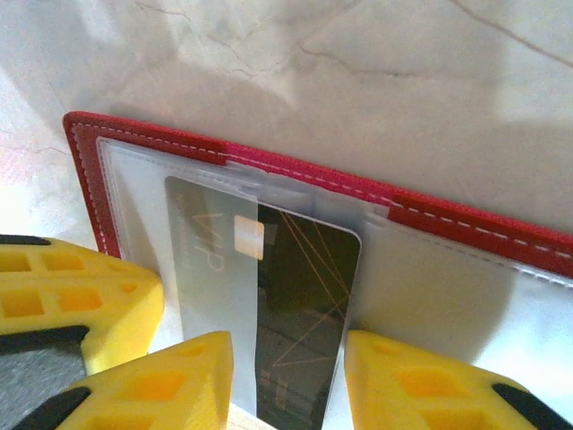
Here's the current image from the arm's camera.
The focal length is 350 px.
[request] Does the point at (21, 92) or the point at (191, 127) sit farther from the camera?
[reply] point at (21, 92)
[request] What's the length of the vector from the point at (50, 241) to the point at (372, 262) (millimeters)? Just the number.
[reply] 97
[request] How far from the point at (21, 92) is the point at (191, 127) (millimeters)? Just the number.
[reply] 84
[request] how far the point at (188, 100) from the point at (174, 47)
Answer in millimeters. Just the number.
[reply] 13
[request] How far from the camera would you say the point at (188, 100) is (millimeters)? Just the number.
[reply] 90
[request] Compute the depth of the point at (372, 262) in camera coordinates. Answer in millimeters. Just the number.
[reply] 78
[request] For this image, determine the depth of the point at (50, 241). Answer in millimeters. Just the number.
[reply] 108
